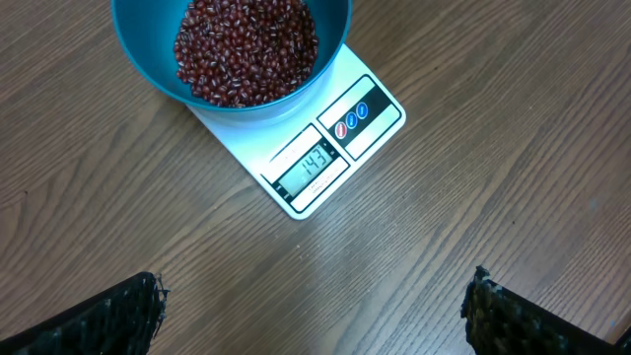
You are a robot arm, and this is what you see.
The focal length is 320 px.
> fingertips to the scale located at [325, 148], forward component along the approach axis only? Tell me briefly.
Something like 213 millimeters.
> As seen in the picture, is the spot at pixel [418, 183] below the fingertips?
No.
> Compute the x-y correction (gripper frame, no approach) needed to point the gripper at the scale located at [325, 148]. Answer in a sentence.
The gripper should go 9 millimeters to the right and 35 millimeters down.
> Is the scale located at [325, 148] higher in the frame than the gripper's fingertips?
Yes.
